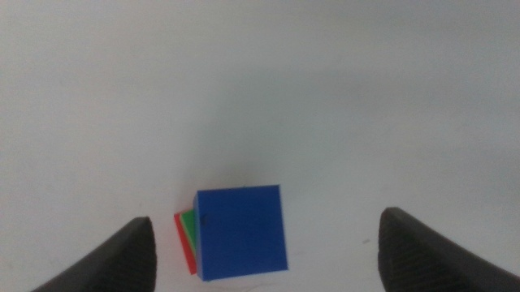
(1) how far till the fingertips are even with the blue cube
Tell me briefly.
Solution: The gripper's remaining advance to be level with the blue cube is 8.5 cm.
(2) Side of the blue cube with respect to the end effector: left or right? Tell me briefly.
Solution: In this image, the blue cube sits on the gripper's left.
